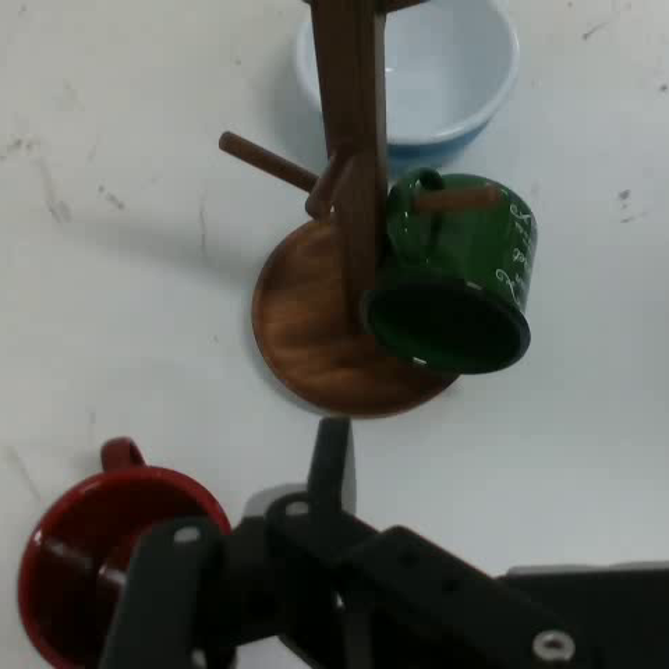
If the robot picked up the red mug at (80, 547), it would carry it to the wooden mug tree by moving it to the right in the frame.
For the wooden mug tree to get to the green mug at (445, 305), it must be dragged across the image to the right.
Vertical direction of the green mug at (445, 305) from the red mug at (80, 547) in the frame: up
